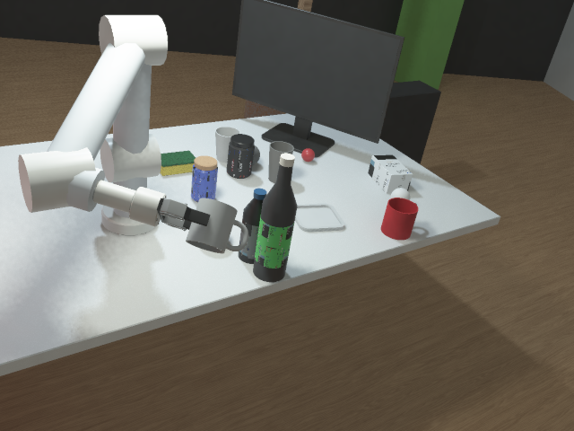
3D distance between the sponge at 177,162 and the mug at 399,221 (m): 0.65
far object the sponge at 177,162 vs the bottle at 276,225: sponge
the mug at 399,221 depth value (m): 1.56
the box at 389,173 depth (from camera) (m): 1.77
range to the surface at 178,412 (m): 1.76
farther from viewpoint the surface at 19,162 vs the surface at 84,216: surface at 84,216
depth reading for the surface at 338,120 (m): 1.93
